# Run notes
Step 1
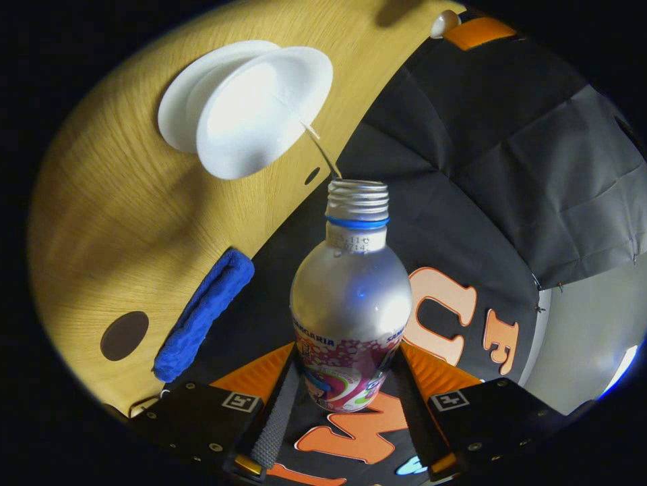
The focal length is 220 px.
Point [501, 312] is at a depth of 58cm.
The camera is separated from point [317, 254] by 10cm.
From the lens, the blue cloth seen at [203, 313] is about 29cm away.
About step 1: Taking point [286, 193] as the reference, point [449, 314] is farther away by 10cm.
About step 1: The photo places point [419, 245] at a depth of 61cm.
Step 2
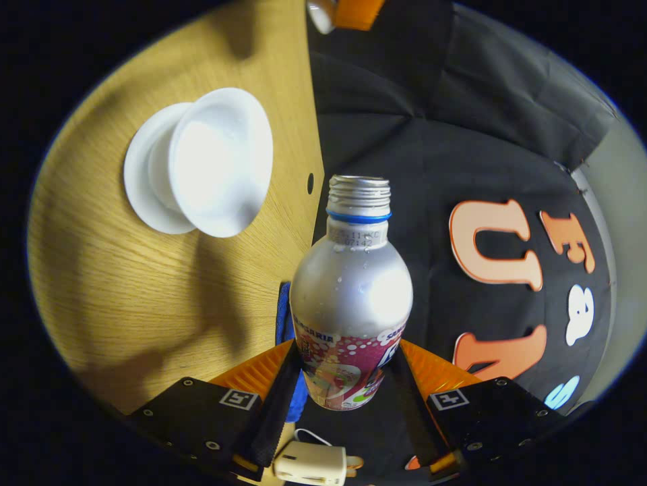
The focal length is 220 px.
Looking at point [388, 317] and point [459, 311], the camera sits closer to point [388, 317].
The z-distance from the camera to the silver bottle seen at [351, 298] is 8cm.
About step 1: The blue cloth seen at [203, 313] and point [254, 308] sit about 19cm from each other.
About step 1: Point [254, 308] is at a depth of 47cm.
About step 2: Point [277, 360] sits 11cm from the camera.
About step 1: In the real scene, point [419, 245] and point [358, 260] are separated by 60cm, point to point.
